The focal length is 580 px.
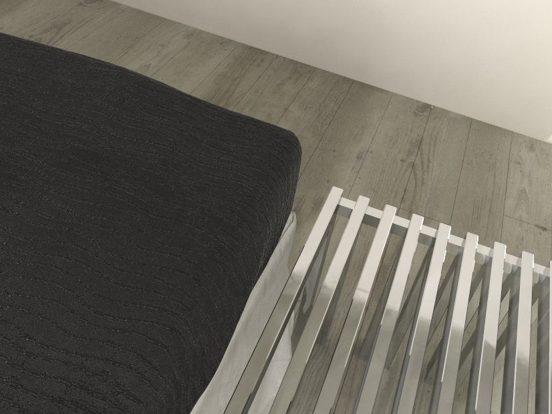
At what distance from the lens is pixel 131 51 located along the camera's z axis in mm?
2846

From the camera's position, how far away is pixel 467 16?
255 cm

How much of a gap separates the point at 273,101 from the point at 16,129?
1.71 meters

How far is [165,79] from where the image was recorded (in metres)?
2.72

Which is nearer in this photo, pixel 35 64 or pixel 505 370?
pixel 505 370

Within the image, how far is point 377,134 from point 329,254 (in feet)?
2.65

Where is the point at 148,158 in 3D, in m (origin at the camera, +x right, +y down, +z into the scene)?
(-0.23, -0.09, 1.09)

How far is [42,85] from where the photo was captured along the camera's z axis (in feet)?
3.96

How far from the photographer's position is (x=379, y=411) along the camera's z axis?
5.31 feet

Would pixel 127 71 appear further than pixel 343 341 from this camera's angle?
Yes

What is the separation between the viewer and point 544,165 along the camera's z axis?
262 cm

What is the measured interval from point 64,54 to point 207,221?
0.56 metres

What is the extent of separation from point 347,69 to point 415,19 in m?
0.43

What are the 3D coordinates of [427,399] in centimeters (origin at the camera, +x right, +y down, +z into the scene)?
(44, 56, 166)

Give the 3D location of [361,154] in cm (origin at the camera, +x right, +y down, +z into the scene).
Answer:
(37, -23, 249)

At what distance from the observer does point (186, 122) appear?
117 centimetres

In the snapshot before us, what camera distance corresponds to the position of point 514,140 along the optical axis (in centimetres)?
274

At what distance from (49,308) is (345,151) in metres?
1.82

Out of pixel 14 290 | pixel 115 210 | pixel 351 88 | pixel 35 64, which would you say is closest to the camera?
pixel 14 290

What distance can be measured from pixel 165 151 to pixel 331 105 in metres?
1.74

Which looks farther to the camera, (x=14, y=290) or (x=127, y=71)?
(x=127, y=71)

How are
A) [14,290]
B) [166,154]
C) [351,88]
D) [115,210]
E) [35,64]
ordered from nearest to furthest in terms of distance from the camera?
[14,290] < [115,210] < [166,154] < [35,64] < [351,88]

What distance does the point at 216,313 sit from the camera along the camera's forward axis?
917 millimetres
